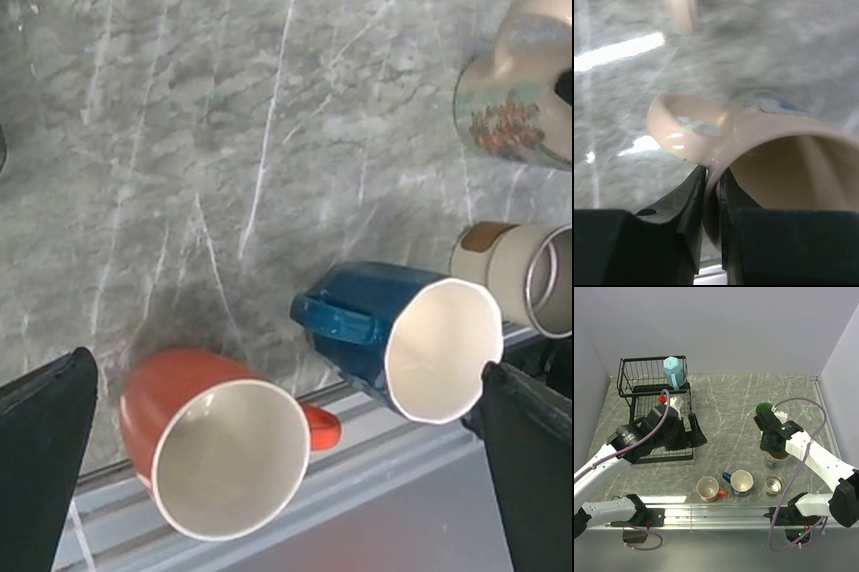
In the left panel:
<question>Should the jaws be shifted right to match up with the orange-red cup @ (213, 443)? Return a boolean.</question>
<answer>False</answer>
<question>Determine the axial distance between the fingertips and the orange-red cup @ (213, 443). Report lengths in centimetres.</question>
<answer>About 9.8 centimetres.</answer>
